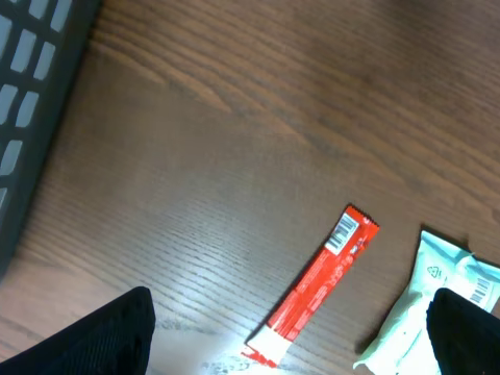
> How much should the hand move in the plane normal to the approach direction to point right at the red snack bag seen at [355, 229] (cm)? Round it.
Right by 6cm, down by 8cm.
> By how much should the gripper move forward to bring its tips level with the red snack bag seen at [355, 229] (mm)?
169mm.
